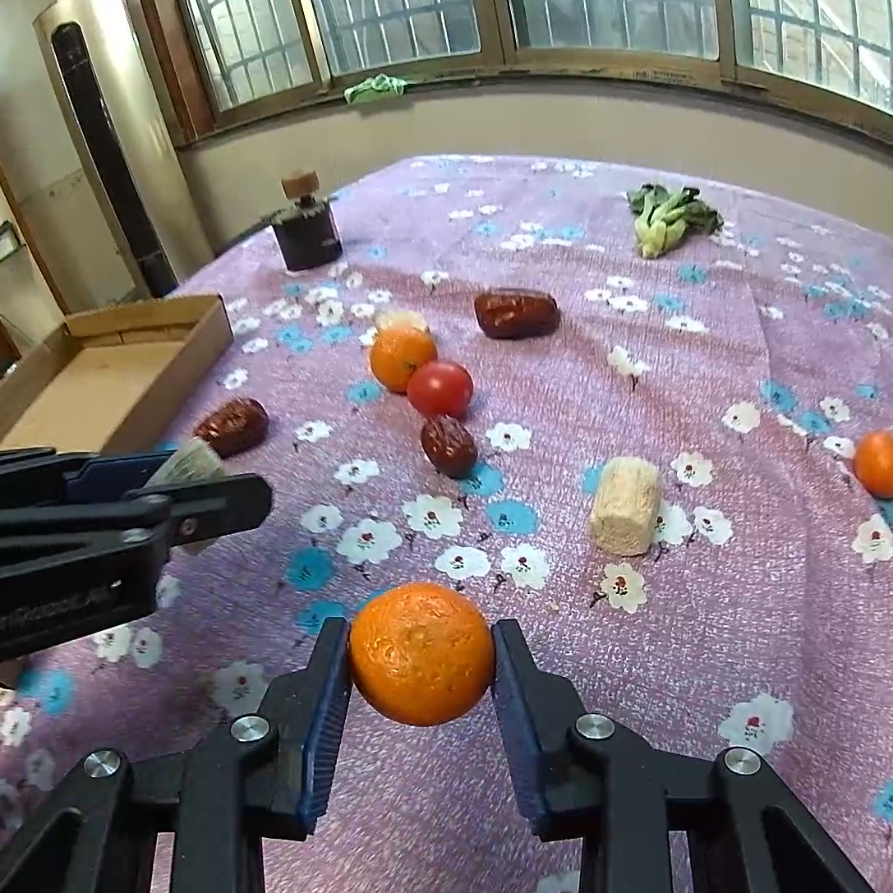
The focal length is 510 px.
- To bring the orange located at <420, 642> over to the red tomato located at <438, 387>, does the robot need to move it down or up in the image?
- up
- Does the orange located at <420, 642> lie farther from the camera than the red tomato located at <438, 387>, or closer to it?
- closer
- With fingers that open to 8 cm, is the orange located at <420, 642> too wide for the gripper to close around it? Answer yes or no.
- no
